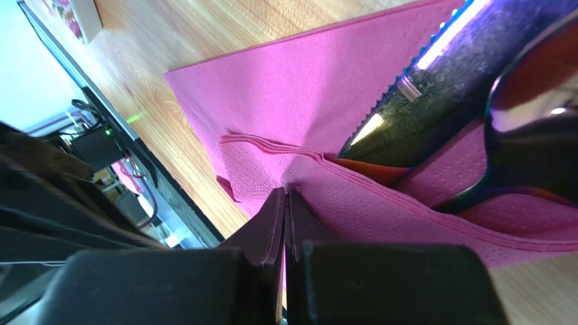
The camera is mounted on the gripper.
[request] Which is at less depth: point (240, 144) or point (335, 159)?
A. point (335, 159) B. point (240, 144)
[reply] A.
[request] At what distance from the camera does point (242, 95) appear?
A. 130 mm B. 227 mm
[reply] A.
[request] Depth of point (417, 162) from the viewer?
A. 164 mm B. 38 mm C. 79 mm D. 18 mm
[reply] C.
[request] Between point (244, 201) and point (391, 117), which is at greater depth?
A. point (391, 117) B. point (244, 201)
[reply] B.
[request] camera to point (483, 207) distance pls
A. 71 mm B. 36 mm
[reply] A.
